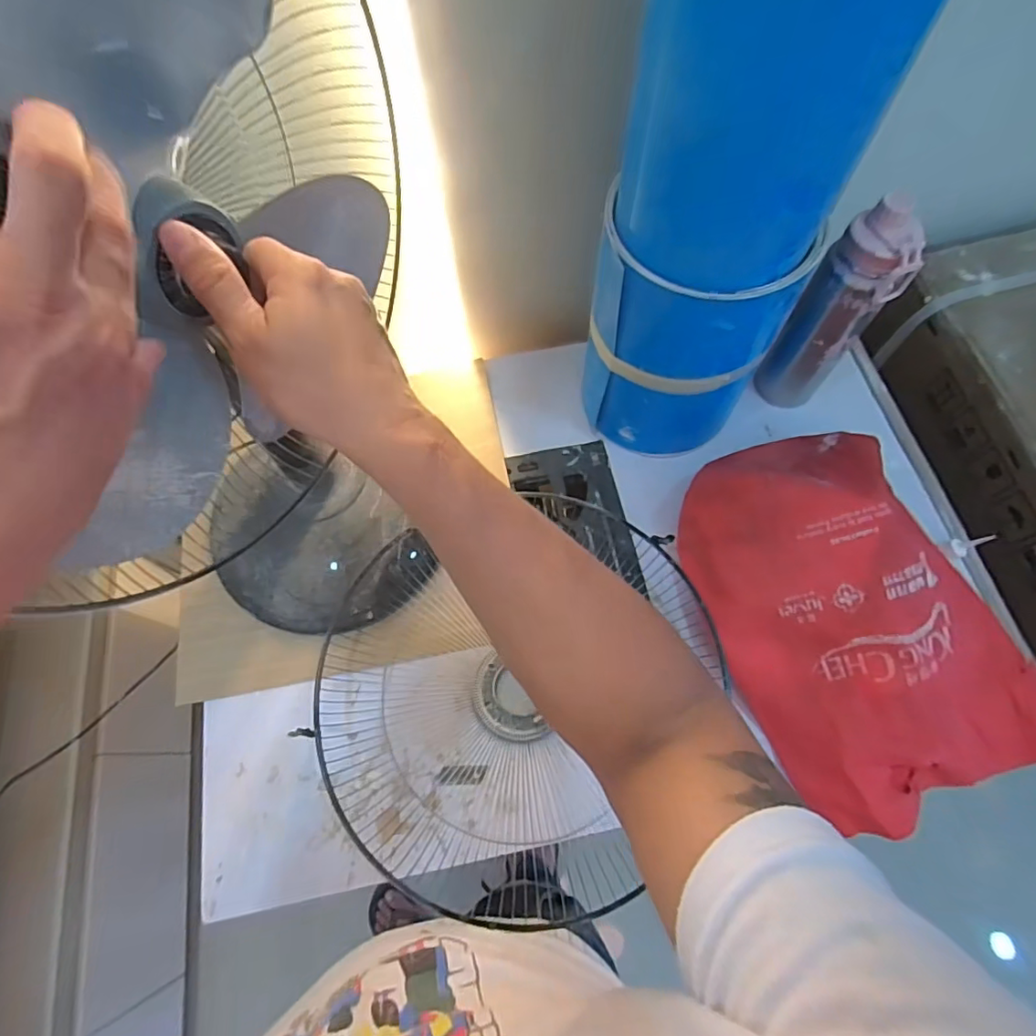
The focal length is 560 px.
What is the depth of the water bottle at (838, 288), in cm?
63.1
